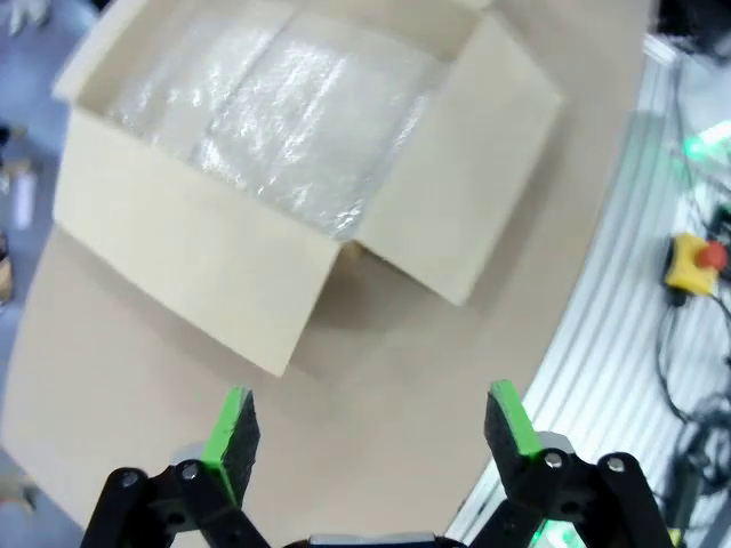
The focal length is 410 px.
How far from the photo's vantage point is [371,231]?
29.5 cm

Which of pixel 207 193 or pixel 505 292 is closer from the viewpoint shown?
pixel 207 193

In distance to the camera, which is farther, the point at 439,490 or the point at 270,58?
the point at 270,58

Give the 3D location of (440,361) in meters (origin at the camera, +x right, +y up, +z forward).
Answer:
(0.073, -0.078, 0.389)

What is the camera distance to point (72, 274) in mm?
426

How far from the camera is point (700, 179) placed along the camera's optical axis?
528 millimetres

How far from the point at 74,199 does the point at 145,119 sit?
129mm

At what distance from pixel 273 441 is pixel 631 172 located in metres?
0.62

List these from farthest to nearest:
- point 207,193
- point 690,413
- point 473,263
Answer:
point 690,413 → point 473,263 → point 207,193

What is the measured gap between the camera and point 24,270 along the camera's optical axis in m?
1.44

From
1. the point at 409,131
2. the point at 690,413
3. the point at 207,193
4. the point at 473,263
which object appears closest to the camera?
the point at 207,193

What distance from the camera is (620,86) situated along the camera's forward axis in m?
0.40

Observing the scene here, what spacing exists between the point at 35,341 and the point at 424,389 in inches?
19.63

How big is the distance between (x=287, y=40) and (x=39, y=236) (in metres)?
1.73

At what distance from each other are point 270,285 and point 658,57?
31.44 inches

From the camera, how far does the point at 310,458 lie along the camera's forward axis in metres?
0.39

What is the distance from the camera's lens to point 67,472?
405 millimetres

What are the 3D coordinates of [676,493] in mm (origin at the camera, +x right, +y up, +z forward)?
(496, -340, 456)

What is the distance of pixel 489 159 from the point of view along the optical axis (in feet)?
1.09

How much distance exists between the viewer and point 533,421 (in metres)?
0.51

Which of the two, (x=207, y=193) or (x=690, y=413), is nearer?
(x=207, y=193)

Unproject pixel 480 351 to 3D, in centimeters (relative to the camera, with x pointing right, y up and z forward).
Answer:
(11.2, -6.9, 38.7)

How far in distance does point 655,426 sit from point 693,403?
0.09 m
